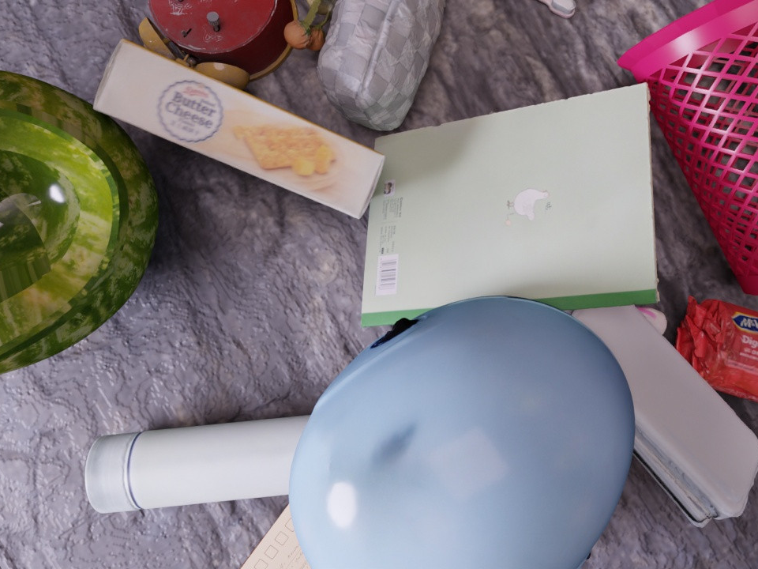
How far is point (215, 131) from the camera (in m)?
0.558
